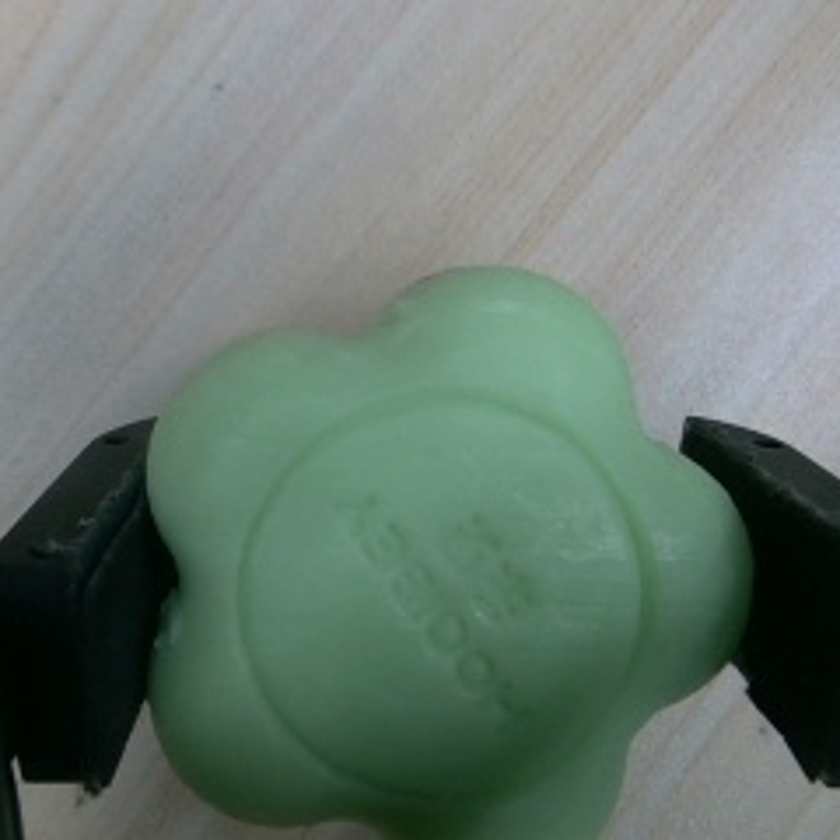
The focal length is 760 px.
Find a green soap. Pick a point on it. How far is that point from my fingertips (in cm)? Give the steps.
Where the fingertips would meet: at (429, 470), depth ≈ 11.4 cm
Green soap: at (463, 561), depth ≈ 6.9 cm
Ahead = object depth − fingertip depth = 6.9 − 11.4 = -4.5 cm
Right of the fingertips ≈ -0.1 cm
Down from the fingertips ≈ 0.5 cm
Total distance = √(ahead² + right² + down²) = √((-4.5)² + (-0.1)² + 0.5²) = 4.5 cm
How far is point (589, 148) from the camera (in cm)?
12.0
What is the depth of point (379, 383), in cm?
7.2
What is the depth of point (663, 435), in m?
0.120
